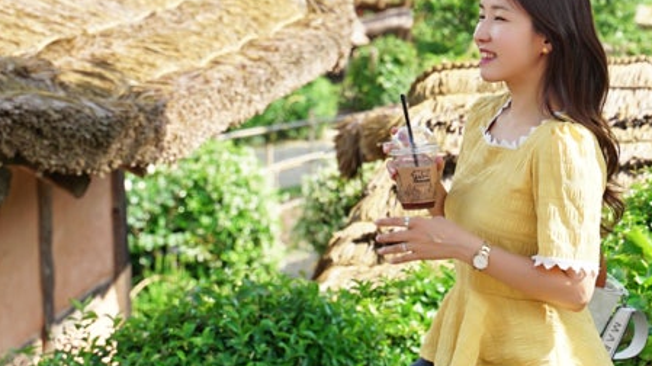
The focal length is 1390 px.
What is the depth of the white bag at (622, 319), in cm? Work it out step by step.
Opposite edges: (604, 280), (638, 355)
Real size ~ 20.5 cm
Size in the image = sqrt((638 - 604)**2 + (355 - 280)**2) = 82 px
Depth = focal length * real size / size in the image = 1390 * 20.5 / 82 = 347.5 cm
